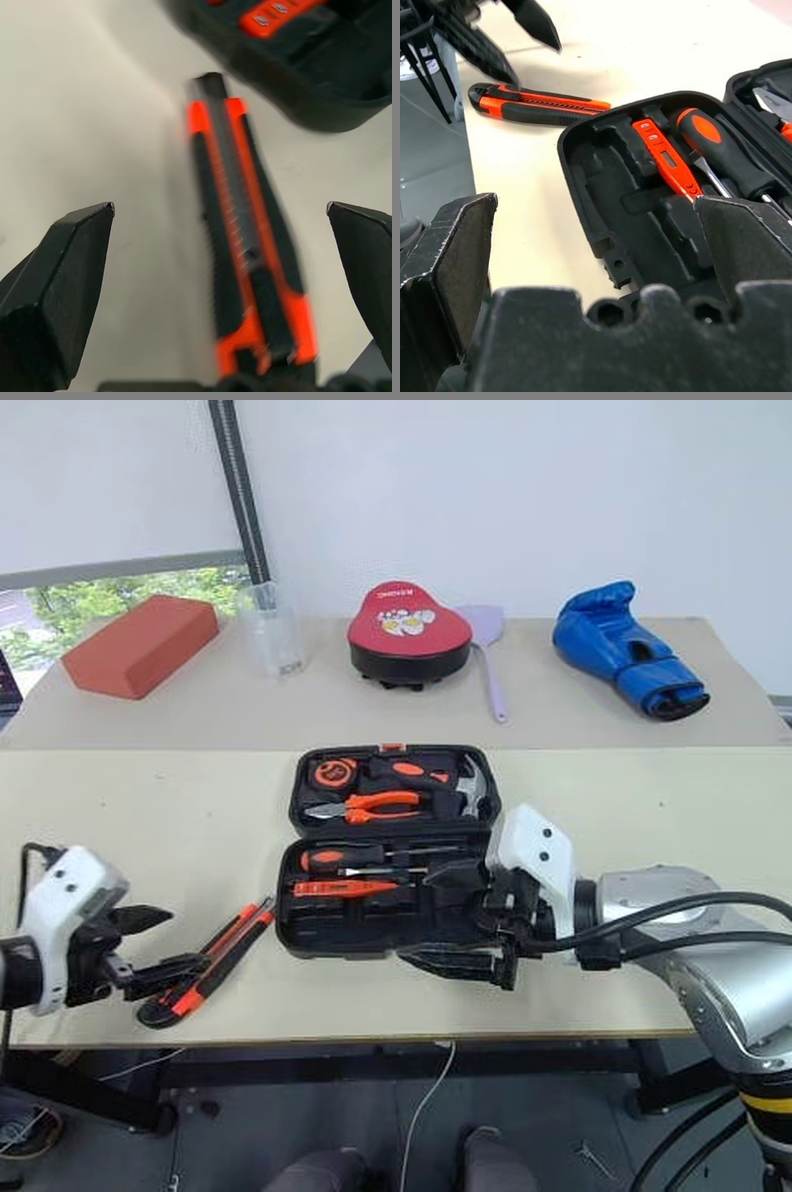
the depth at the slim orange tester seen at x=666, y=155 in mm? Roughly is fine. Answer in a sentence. The slim orange tester seen at x=666, y=155 is at a depth of 239 millimeters.
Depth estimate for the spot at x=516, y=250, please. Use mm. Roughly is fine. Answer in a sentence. From the look of it, the spot at x=516, y=250 is 216 millimeters from the camera.
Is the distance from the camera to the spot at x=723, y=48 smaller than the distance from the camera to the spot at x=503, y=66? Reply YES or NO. NO
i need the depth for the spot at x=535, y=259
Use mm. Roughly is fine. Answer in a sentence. The distance between the lens and the spot at x=535, y=259 is 212 millimeters.
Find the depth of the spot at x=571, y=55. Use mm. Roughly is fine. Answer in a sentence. Seen from the camera, the spot at x=571, y=55 lies at a depth of 357 millimeters.
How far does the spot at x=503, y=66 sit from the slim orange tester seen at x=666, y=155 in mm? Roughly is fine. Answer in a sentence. Going straight from the slim orange tester seen at x=666, y=155 to the spot at x=503, y=66 covers 170 millimeters.
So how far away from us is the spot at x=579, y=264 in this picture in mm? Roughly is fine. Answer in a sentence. The spot at x=579, y=264 has a depth from the camera of 209 millimeters.
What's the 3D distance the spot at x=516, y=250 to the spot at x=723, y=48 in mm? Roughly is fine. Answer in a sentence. The straight-line distance between the spot at x=516, y=250 and the spot at x=723, y=48 is 300 millimeters.
